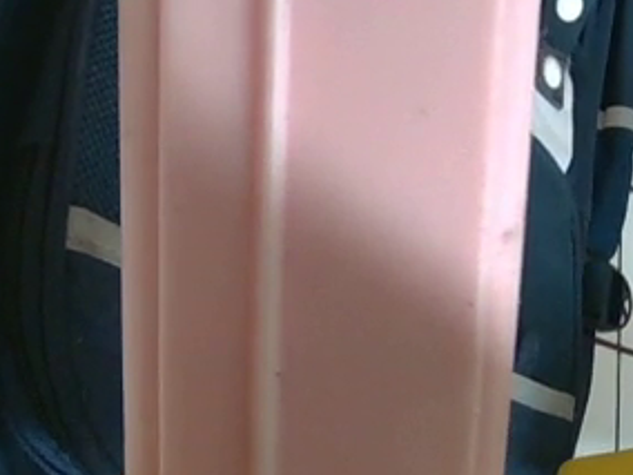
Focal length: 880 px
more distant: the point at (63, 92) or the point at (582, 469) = the point at (582, 469)
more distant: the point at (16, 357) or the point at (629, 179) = the point at (629, 179)
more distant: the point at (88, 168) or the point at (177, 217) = the point at (88, 168)
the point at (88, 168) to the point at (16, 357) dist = 4.6 centimetres
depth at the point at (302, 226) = 5.6 centimetres
